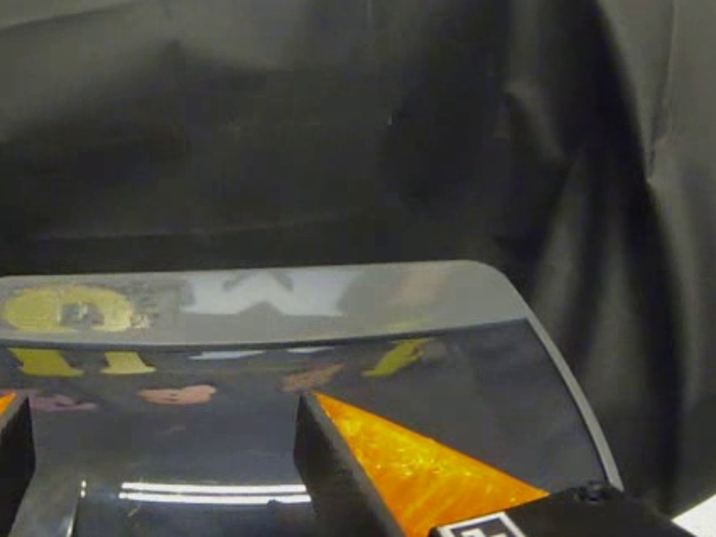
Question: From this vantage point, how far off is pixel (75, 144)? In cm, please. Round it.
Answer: Around 68 cm.

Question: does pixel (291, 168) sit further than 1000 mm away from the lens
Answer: No.

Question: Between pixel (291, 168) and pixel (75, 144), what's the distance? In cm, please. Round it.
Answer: Around 32 cm.

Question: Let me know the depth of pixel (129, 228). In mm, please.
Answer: Maybe 758 mm.

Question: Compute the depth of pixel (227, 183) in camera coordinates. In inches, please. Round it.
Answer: 30 in, roughly.

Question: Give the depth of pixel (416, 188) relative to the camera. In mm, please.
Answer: Estimated at 877 mm.

